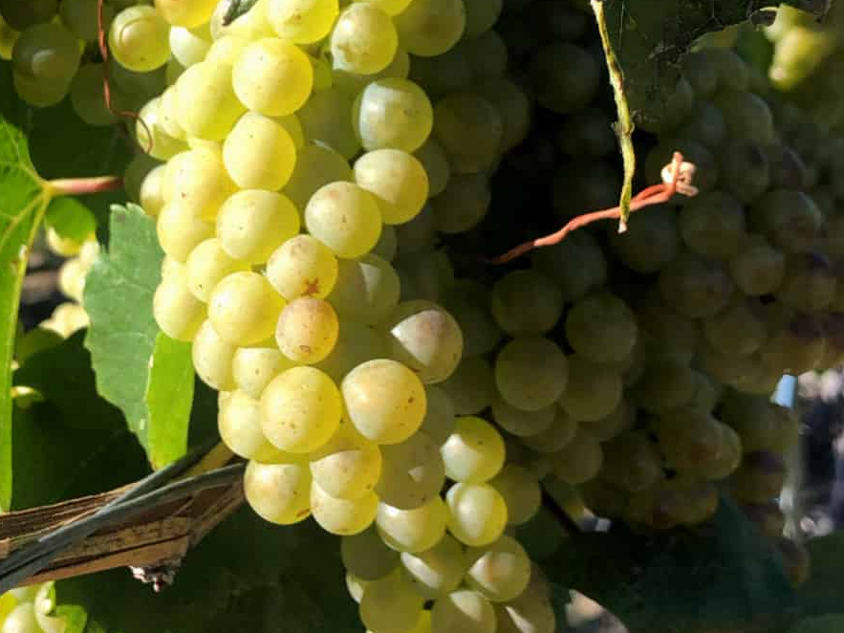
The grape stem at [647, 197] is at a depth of 36.4 cm.
